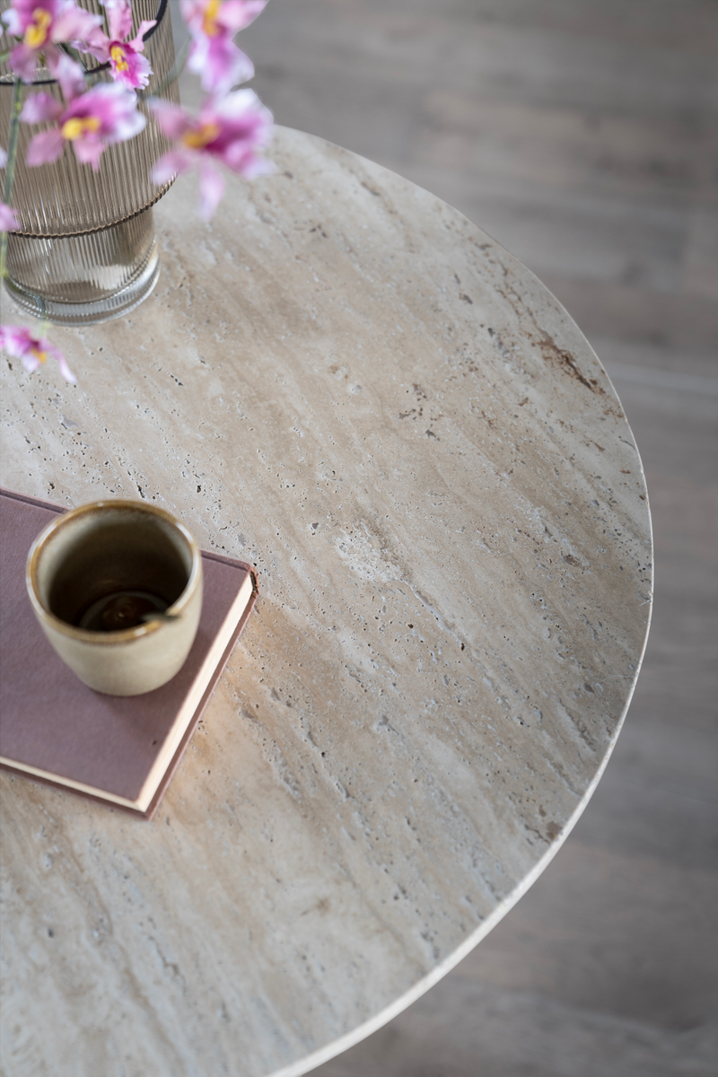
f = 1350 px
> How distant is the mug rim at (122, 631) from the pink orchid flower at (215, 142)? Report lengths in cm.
Somewhere around 22.9 centimeters.
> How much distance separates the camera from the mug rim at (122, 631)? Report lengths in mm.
Roughly 631 millimeters.
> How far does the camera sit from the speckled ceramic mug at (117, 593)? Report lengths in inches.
I'd estimate 26.4 inches.
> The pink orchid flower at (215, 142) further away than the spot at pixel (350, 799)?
No.
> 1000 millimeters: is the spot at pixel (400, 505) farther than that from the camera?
No.
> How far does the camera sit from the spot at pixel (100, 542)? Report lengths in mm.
652 millimeters or so.
